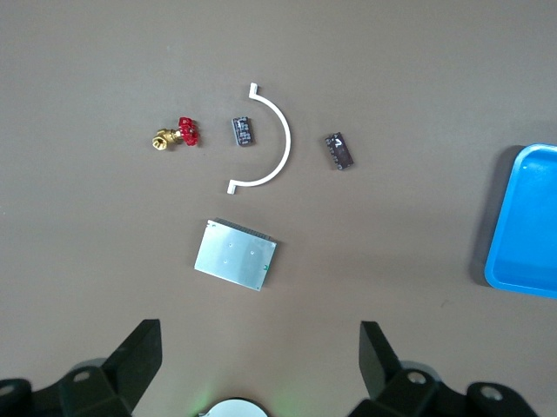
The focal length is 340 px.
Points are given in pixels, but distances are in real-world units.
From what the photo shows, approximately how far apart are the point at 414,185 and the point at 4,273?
831 mm

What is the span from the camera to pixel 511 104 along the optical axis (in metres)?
0.583

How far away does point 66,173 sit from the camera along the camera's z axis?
2.113 feet

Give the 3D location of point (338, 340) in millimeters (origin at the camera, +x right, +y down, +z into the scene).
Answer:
(113, 256, 672)

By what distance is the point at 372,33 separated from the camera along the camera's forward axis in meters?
0.575

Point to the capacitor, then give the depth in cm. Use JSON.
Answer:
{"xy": [244, 132], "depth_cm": 59.0}

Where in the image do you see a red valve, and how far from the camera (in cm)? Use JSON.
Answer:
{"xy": [176, 135], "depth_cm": 59.5}

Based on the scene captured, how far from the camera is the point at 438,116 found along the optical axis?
1.942 feet

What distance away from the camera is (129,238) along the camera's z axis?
2.165 ft

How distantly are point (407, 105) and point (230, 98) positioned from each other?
1.035ft

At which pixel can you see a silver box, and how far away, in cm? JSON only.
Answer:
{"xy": [236, 254], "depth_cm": 61.7}

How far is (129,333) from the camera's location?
694 millimetres

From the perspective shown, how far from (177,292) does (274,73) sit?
45.8cm

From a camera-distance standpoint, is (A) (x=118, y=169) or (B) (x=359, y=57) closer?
(B) (x=359, y=57)

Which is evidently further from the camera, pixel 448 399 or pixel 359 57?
pixel 359 57

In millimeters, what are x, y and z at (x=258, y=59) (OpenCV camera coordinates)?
(-39, -269, 592)

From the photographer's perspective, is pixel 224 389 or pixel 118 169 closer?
pixel 118 169

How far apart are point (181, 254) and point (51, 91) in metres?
0.385

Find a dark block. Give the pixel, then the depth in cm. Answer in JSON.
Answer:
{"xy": [339, 150], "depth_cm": 58.9}

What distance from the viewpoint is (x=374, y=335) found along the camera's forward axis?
5.24 inches

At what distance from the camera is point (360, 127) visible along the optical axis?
60.2 cm
